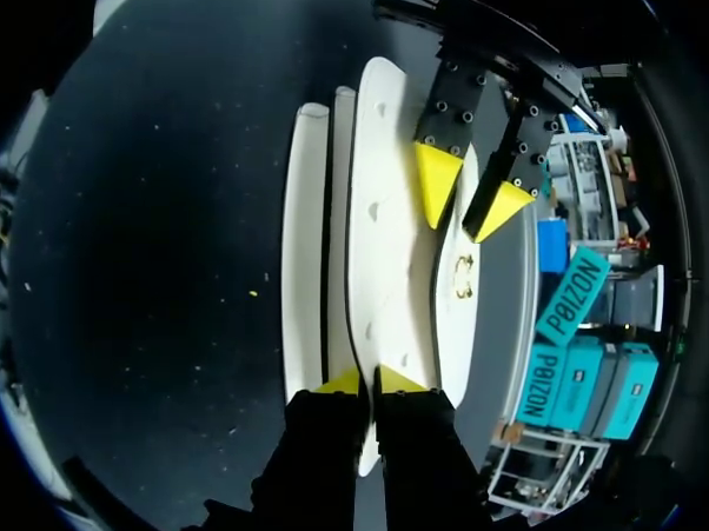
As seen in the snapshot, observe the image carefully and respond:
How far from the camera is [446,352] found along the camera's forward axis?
0.452 ft

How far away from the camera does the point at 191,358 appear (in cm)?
9.0

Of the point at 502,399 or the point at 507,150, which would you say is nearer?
the point at 507,150

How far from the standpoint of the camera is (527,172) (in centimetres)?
9.7

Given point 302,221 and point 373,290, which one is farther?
point 302,221

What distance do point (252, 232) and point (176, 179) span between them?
4.6 cm

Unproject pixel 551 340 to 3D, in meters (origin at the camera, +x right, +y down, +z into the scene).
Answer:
(0.711, 0.271, 0.666)

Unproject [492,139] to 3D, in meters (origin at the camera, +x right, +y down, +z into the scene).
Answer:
(0.246, -0.232, 0.361)

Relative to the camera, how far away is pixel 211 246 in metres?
0.10

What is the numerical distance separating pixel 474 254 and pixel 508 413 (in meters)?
0.98

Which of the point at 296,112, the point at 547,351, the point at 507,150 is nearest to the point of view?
the point at 507,150

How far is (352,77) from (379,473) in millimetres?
337

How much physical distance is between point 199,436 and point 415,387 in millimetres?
109

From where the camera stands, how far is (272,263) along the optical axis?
0.12 m

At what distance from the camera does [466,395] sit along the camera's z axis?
0.29 metres

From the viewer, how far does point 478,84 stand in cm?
8.5

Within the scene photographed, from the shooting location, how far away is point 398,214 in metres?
0.11

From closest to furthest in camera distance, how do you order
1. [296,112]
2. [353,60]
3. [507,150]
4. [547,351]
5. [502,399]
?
1. [507,150]
2. [296,112]
3. [353,60]
4. [502,399]
5. [547,351]

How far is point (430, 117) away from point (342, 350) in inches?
4.68

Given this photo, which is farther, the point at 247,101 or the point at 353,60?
the point at 353,60

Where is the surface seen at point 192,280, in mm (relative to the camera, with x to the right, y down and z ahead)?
(-71, 6, 93)

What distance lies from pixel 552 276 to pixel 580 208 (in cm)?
190.7

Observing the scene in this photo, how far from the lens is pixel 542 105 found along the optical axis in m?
0.08
